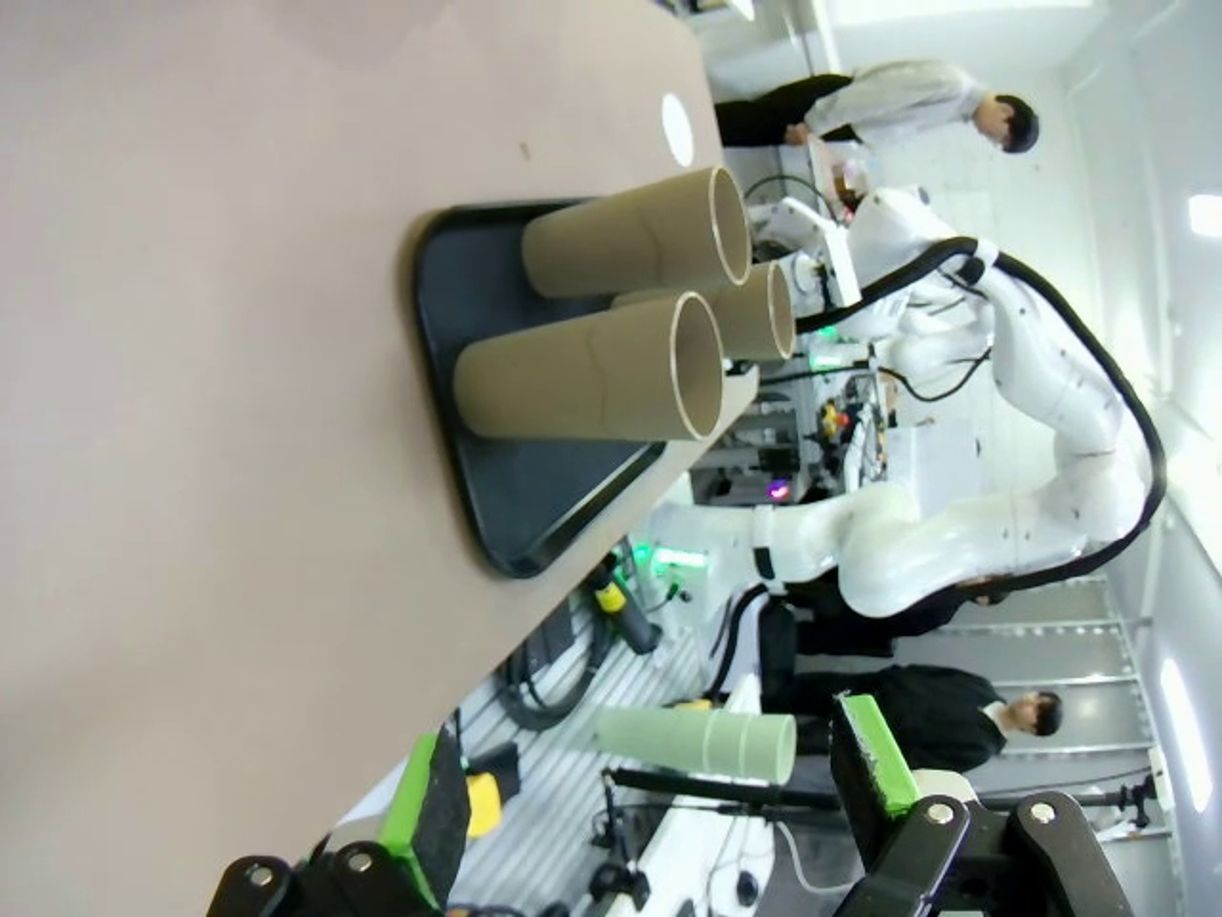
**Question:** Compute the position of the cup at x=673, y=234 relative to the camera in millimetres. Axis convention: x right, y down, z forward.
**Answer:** (44, -156, 444)

